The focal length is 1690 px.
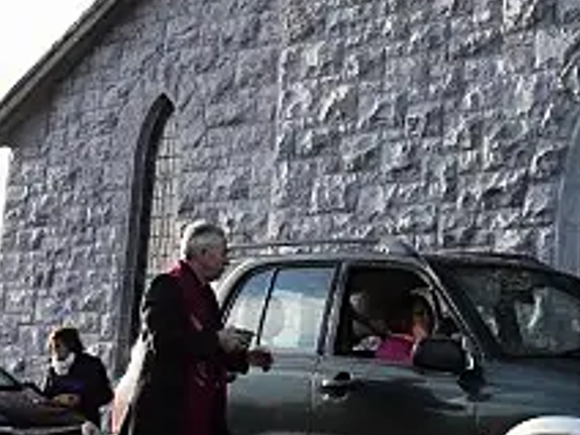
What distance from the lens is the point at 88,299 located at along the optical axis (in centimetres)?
1789

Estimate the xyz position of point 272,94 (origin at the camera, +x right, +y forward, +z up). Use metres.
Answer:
(-0.17, 16.38, 1.19)

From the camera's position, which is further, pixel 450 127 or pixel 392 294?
pixel 450 127

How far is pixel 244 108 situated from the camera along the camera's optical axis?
658 inches

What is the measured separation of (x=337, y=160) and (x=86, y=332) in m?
4.56

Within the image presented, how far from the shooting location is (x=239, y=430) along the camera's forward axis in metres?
9.20

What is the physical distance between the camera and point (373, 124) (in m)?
14.2

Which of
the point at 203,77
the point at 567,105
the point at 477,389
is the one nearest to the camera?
the point at 477,389

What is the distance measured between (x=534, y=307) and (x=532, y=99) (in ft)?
14.2

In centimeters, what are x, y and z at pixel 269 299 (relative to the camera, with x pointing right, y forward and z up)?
(-12, 952, -46)

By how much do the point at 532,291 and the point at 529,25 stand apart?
4.52 metres

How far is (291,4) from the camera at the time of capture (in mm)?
15033

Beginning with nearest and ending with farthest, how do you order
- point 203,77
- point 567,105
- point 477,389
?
point 477,389 → point 567,105 → point 203,77

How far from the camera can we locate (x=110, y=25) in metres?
18.3

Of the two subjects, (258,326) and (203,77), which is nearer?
(258,326)

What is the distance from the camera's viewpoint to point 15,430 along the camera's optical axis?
11086mm

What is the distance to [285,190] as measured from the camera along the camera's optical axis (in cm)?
1468

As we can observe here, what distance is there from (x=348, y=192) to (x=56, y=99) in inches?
222

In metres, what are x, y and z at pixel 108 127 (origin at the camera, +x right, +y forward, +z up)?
(-1.96, 18.19, 0.98)

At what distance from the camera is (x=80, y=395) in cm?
1372

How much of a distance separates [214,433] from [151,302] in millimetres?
726

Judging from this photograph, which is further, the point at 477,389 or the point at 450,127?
the point at 450,127

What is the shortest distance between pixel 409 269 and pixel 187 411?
5.01ft
